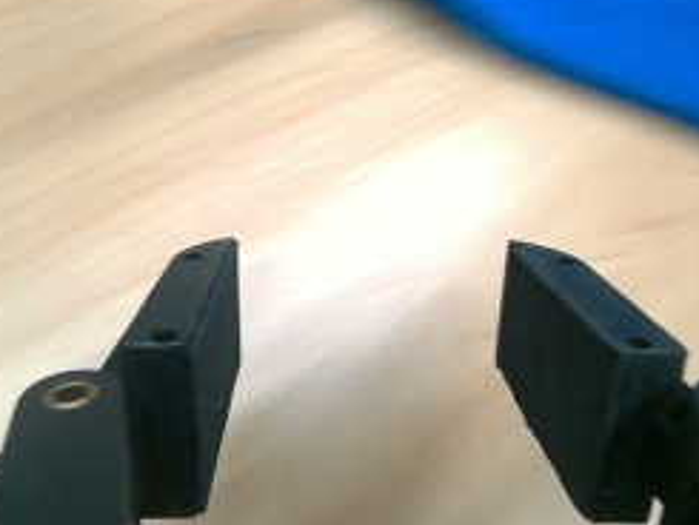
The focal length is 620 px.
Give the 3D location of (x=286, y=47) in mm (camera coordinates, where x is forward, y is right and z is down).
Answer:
(177, -18, -62)

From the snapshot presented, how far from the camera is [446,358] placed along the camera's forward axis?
0.439ft

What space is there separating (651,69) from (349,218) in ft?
0.323

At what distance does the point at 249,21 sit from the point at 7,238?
0.305 ft

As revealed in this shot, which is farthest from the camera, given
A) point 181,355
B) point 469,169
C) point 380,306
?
point 469,169

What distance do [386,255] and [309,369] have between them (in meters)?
0.033

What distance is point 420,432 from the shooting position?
0.411 ft

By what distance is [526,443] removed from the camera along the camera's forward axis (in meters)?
0.125

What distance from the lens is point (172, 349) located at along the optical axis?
7.0cm

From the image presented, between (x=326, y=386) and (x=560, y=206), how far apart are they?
7.4cm

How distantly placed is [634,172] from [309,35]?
96 millimetres

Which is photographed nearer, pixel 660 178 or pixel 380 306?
pixel 380 306

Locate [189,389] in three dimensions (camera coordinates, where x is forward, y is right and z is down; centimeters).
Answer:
(7.1, -1.9, 1.5)

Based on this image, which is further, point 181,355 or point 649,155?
point 649,155

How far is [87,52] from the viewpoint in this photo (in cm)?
17.3

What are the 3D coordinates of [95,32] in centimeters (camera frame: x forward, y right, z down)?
(17.8, -7.5, -6.8)

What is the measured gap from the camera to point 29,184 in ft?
0.490

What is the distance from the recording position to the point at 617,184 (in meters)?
0.160

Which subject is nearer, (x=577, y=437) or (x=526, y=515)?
(x=577, y=437)

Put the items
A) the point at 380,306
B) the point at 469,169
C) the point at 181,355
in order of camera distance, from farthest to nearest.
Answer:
the point at 469,169 > the point at 380,306 > the point at 181,355

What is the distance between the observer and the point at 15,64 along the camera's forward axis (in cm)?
17.1

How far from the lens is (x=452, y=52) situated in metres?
0.181

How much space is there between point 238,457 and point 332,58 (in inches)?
4.44
